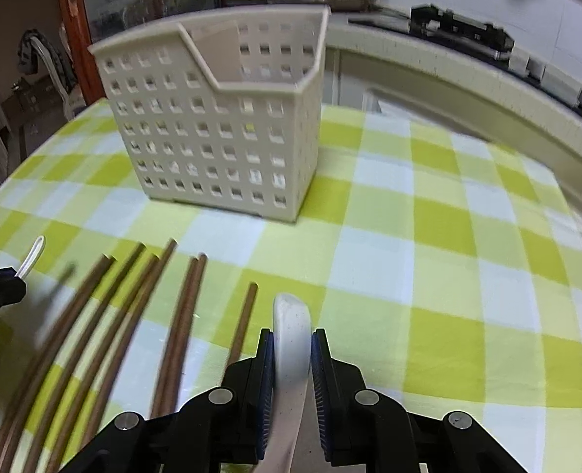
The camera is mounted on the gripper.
Q1. Along the viewing direction, how far away is point [492, 93]?
A: 12 inches B: 25 inches
A1. A

Q2. Depth reading at point [299, 56]?
A: 4 inches B: 14 inches C: 8 inches
A2. C

Q3. How much farther off is point [516, 412] than point [124, 421] in inches? Roughly is fine.
A3. 3 inches

Q4. point [243, 30] or point [218, 88] nearer to camera
A: point [218, 88] B: point [243, 30]
A4. A

Q5. More than 23 inches between the camera and point [362, 199]?
A: Yes B: No
A5. B

